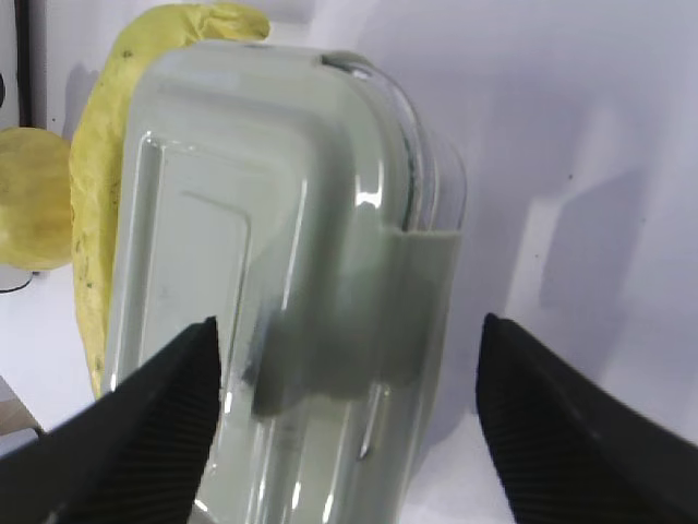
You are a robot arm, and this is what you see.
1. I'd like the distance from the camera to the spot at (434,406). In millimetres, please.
Somewhere near 165 millimetres.
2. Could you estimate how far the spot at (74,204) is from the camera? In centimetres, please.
Roughly 22.7 centimetres.
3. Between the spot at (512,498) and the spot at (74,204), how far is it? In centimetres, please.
About 20.4 centimetres.
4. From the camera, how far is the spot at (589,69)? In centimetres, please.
It's 13.1 centimetres away.
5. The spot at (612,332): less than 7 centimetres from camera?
nope
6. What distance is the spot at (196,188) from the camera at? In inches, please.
It's 5.3 inches away.
